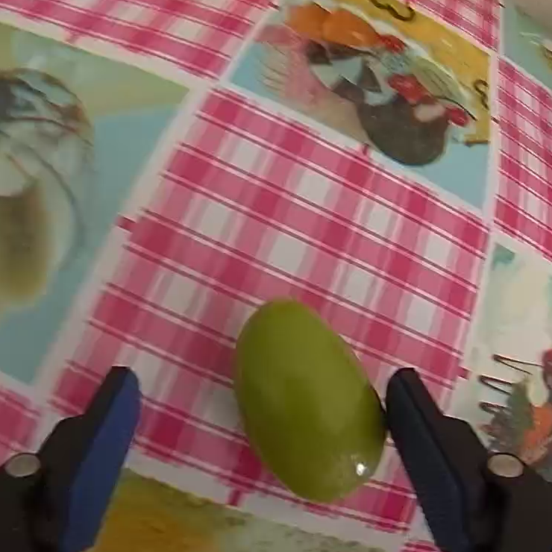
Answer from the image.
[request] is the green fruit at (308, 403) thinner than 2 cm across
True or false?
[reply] False
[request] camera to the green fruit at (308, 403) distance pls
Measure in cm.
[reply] 10.5
